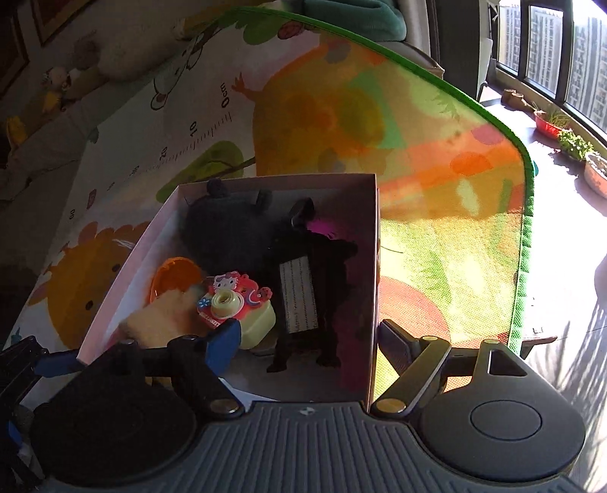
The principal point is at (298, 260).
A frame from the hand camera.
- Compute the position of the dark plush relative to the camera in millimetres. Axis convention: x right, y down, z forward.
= (-58, -21, 215)
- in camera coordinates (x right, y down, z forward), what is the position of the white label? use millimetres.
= (-4, 29, 182)
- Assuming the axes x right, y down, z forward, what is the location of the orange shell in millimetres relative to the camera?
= (-96, 19, 190)
